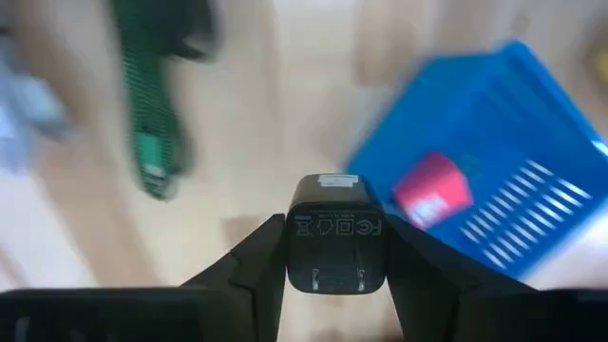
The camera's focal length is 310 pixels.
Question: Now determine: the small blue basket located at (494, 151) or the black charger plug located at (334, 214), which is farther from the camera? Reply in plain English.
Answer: I'd go with the small blue basket.

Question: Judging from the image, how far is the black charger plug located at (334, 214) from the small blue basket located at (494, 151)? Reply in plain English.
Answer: Approximately 7.3 inches.

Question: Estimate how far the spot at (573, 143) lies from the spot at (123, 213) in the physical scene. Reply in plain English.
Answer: About 10.5 inches, straight-line.

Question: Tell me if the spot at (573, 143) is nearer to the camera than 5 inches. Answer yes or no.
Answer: no

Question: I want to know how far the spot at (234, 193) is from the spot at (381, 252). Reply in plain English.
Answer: Straight line: 4.9 inches.

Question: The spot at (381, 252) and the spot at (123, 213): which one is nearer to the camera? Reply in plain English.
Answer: The nearer one is the spot at (381, 252).

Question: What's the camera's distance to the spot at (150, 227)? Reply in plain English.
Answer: About 7.7 inches.

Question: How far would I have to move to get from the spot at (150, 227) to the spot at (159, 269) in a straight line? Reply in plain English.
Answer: 1.5 inches

